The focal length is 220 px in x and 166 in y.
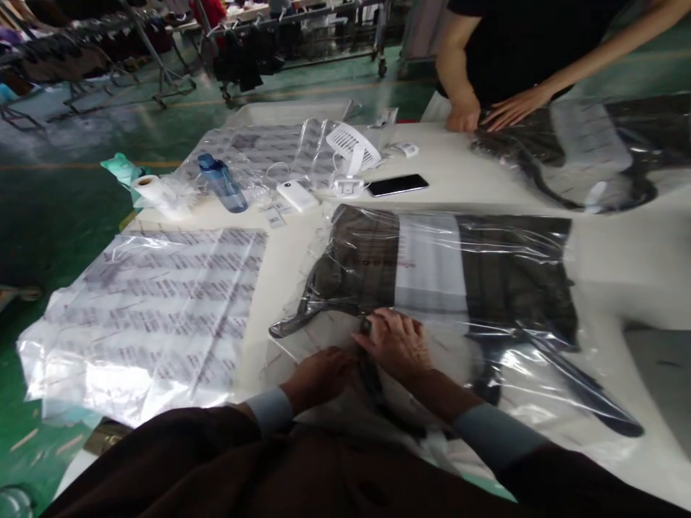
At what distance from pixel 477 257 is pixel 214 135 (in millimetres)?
1146

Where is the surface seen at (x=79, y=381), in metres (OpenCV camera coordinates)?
(-0.577, 0.364, 0.376)

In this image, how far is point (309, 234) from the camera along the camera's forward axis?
596 mm

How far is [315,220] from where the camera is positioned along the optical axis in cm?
62.0

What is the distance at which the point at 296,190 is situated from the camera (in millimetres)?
646

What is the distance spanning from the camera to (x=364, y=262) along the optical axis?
51.9 cm

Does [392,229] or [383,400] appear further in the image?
[392,229]

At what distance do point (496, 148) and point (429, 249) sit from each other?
538mm

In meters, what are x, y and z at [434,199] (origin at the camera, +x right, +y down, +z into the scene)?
(0.227, -0.215, 0.678)

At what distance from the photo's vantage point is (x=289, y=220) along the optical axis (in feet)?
2.055

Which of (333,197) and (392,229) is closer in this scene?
(392,229)

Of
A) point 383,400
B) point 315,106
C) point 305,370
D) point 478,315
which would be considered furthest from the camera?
point 315,106

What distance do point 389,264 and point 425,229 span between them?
0.442ft

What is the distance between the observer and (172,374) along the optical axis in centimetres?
38.6

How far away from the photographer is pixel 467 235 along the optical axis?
0.555 m

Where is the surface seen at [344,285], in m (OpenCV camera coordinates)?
(-0.006, 0.072, 0.493)

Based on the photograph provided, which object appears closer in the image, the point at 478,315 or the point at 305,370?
the point at 305,370

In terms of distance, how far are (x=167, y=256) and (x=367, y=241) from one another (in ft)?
1.771

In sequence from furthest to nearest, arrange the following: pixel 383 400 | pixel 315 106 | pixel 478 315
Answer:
pixel 315 106
pixel 478 315
pixel 383 400

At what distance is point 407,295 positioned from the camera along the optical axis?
0.479 meters

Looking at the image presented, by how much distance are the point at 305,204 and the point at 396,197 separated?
0.258 meters

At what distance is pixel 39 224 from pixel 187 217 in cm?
212.4

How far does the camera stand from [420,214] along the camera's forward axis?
0.607 metres
